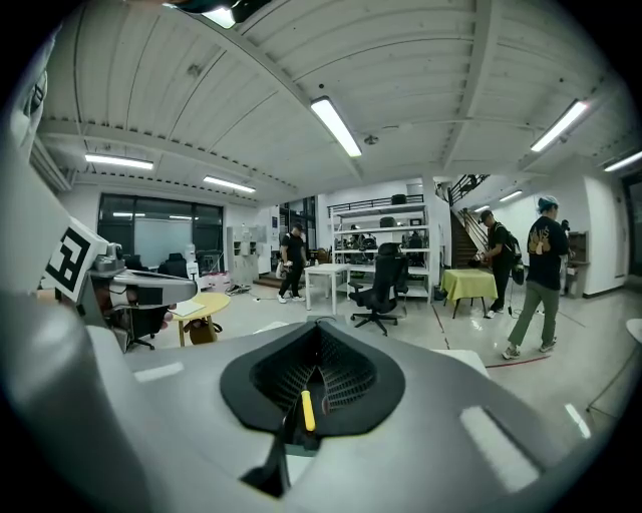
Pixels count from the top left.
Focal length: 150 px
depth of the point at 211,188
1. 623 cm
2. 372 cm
2
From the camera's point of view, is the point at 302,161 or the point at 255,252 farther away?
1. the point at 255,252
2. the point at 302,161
1
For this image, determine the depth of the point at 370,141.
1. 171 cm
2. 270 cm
1
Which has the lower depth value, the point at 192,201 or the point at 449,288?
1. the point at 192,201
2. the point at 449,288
2
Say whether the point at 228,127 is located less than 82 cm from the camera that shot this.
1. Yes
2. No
2
